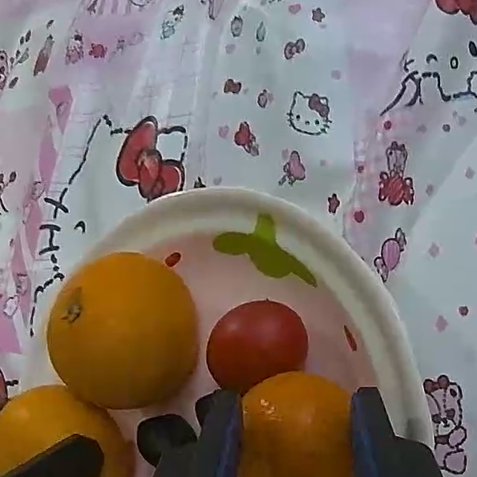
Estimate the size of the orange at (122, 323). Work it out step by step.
Actual size ≈ 5.8 cm
Endpoints: (122, 252), (122, 408)
Apparent size = 408 − 252 = 156 px
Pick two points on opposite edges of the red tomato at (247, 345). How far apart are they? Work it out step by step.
Actual size ≈ 3.6 cm
Endpoints: (206, 363), (303, 323)
Apparent size = √((303 − 206)² + (363 − 323)²) = 105 px
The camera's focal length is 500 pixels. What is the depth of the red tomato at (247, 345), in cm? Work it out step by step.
Depth = focal length × actual size ÷ apparent size = 500 × 3.6 ÷ 105 = 17.1 cm
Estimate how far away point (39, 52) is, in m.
0.302
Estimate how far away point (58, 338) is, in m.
0.169
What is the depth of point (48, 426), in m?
0.166
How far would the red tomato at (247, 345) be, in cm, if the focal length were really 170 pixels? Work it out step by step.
Depth = focal length × actual size ÷ apparent size = 170 × 3.6 ÷ 105 = 5.8 cm
